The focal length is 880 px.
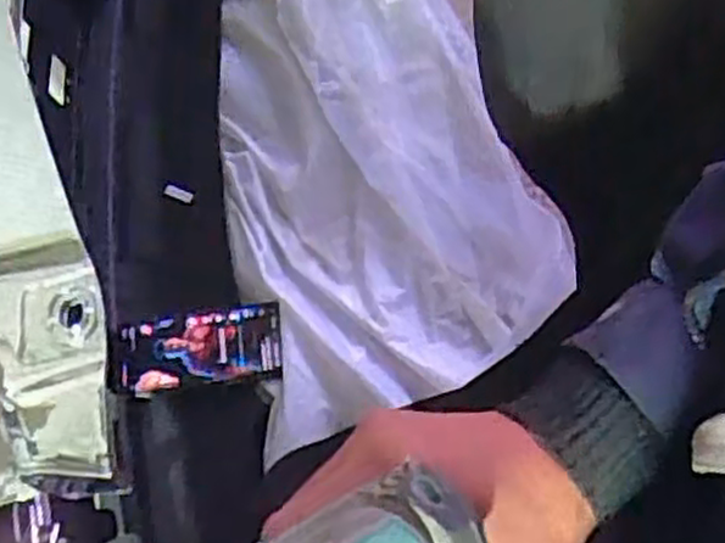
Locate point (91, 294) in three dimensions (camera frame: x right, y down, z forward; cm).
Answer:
(-7.6, 0.6, 25.6)

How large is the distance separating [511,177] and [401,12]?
24.8 centimetres

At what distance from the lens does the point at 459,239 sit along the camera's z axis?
89.7 cm

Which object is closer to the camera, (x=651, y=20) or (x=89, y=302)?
(x=89, y=302)

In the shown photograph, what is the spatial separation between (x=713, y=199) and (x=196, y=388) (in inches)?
22.45

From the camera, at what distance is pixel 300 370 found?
84.3 cm

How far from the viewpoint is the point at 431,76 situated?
38.13 inches

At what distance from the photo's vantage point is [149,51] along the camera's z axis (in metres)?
1.006

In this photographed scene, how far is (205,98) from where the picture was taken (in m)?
1.009

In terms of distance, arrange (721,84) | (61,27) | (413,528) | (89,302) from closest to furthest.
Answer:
1. (89,302)
2. (413,528)
3. (721,84)
4. (61,27)

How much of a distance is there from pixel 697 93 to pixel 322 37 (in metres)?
0.534

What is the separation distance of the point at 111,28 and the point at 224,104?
152mm

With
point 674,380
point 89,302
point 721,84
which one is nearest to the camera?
point 89,302

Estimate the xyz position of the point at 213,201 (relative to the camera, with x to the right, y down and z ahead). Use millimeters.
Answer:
(-161, -77, 964)

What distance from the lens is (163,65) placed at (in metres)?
1.007

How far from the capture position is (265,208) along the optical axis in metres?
0.916

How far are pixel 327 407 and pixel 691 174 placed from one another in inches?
16.43

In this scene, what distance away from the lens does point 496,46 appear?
0.538 meters

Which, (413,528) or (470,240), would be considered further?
(470,240)

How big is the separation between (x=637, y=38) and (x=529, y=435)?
286 mm

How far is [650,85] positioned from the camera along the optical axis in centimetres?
53.3

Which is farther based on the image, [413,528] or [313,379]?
[313,379]

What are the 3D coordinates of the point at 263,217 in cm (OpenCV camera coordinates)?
(-10.1, -5.7, 91.4)
